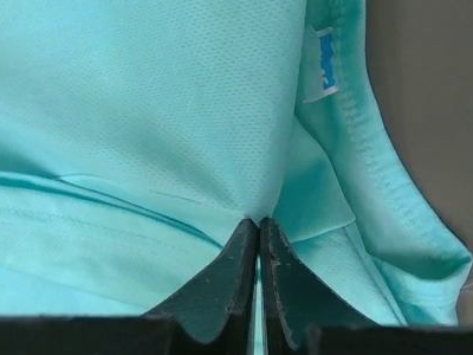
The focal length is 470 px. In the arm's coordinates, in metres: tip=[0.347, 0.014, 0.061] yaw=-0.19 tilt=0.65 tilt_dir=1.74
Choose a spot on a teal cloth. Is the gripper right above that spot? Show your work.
Teal cloth: at (130, 75)
Going straight down, the gripper lands at: (283, 193)
Error right in the picture ≈ -0.058 m
Error up in the picture ≈ 0.045 m
Picture right, in the arm's axes = (cos(yaw), sin(yaw)) = (cos(-0.19), sin(-0.19)) = (0.982, -0.189)
Picture up, in the arm's axes = (-sin(yaw), cos(yaw)) = (0.189, 0.982)
Move = error right × picture right + error up × picture up = -0.058 × (0.982, -0.189) + 0.045 × (0.189, 0.982) = (-0.048, 0.055) m
Goal = tip + move = (0.347, 0.014) + (-0.048, 0.055) = (0.299, 0.069) m
Length of the move = √((-0.048)² + 0.055²) = 0.073 m
Lined up (within 0.02 m)? 0.073 ≥ 0.02, so no
